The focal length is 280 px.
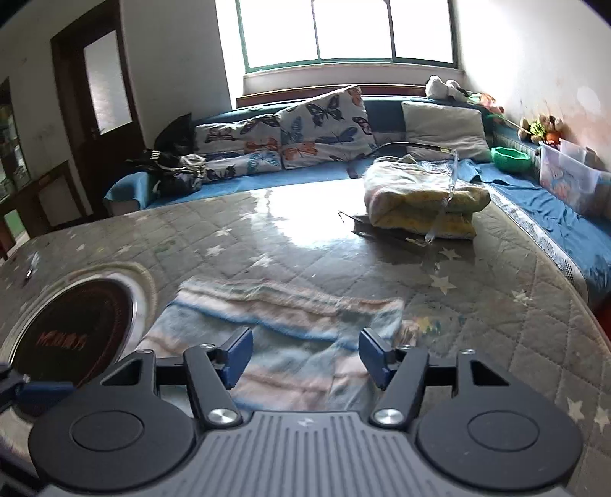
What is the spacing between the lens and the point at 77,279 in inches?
13.48

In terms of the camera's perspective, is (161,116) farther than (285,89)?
No

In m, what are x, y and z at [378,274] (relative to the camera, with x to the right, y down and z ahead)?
(0.073, 0.011, 0.276)

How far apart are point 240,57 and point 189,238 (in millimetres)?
2473

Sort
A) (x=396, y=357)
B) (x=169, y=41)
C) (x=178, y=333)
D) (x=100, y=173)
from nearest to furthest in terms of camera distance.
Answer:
(x=396, y=357) < (x=178, y=333) < (x=169, y=41) < (x=100, y=173)

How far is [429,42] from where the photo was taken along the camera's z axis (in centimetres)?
191.7

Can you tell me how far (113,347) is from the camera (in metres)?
0.234

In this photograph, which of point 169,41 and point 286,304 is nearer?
point 286,304

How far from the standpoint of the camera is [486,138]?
156.7 centimetres

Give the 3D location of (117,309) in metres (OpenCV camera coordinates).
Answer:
(-0.226, 0.055, 0.282)

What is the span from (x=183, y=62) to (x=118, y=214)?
1.218m

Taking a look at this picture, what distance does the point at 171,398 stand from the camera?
0.504 ft

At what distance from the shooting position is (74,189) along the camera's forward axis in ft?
6.663

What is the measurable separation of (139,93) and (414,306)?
2392 millimetres

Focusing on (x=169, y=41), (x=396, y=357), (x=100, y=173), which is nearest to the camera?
(x=396, y=357)

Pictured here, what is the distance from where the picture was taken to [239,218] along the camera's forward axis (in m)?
0.412

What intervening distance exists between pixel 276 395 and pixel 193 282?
145 mm

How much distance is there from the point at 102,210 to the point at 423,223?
3007 mm

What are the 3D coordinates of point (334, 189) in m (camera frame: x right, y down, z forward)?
(0.048, -0.123, 0.460)

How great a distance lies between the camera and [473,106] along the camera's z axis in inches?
61.13

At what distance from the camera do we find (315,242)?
13.20 inches

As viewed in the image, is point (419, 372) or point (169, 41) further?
point (169, 41)

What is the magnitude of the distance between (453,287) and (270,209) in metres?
0.286
